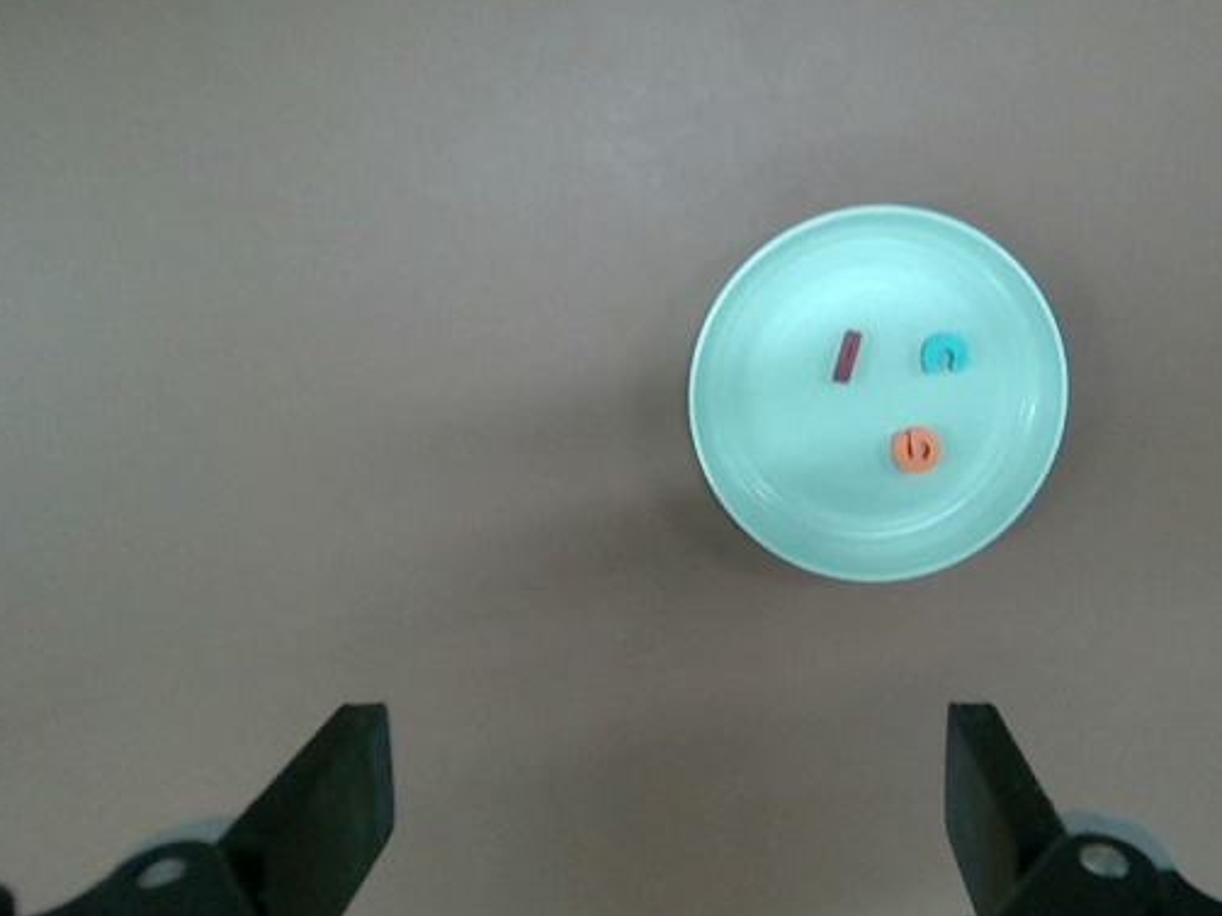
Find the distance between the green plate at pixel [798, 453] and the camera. 19.9 in from the camera.
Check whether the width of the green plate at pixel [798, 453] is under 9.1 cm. No
